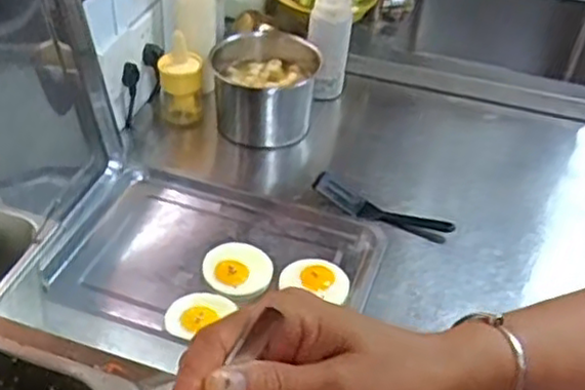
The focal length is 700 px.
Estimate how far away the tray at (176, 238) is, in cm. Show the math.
Edge pixels: (75, 231), (365, 301)
Real size ~ 38.4 cm
Apparent size = sqrt((365 - 75)**2 + (301 - 231)**2) = 298 px
Depth = focal length * real size / apparent size = 700 * 38.4 / 298 = 90.2 cm
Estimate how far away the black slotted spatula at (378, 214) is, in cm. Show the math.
Edge pixels: (312, 183), (445, 237)
Real size ~ 19.8 cm
Apparent size = sqrt((445 - 312)**2 + (237 - 183)**2) = 144 px
Depth = focal length * real size / apparent size = 700 * 19.8 / 144 = 96.2 cm
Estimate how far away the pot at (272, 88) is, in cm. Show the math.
Edge pixels: (265, 29), (265, 149)
Real size ~ 18.7 cm
Apparent size = 149 - 29 = 120 px
Depth = focal length * real size / apparent size = 700 * 18.7 / 120 = 109.1 cm
